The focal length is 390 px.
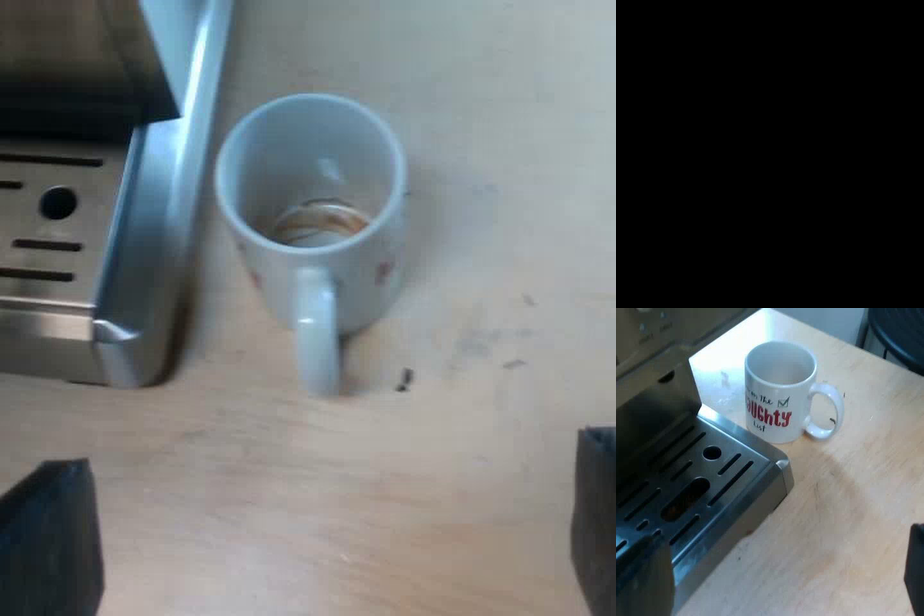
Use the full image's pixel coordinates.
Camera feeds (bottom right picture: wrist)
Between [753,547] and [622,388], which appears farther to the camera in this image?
[753,547]

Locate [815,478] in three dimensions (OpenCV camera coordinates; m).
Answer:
(0.053, 0.020, 0.451)

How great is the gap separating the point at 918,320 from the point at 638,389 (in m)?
0.957

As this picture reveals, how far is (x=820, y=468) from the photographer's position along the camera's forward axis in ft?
1.513

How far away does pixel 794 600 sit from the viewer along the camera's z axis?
0.361 meters

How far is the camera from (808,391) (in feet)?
1.380

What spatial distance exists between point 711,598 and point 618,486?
0.135 m

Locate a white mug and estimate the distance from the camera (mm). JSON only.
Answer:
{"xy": [782, 392], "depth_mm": 409}

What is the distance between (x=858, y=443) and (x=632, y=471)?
0.882 ft

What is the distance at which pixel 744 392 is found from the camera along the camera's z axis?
535 mm

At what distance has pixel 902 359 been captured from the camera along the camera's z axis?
90.4cm

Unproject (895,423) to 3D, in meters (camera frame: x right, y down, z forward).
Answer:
(0.166, -0.051, 0.514)

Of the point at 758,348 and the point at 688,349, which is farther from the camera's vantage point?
the point at 758,348

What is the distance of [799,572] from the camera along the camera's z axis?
0.379 m

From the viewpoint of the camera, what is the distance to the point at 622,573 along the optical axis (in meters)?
0.091

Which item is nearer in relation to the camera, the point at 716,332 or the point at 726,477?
the point at 716,332

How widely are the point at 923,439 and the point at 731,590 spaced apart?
30.7 centimetres

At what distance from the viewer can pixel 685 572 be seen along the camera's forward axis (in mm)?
323
